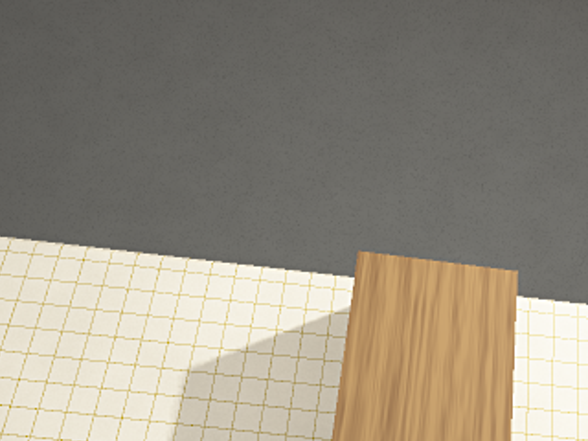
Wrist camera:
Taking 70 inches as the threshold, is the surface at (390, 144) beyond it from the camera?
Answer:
no
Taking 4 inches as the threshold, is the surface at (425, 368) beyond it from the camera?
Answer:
yes
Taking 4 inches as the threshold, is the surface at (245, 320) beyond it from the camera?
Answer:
yes
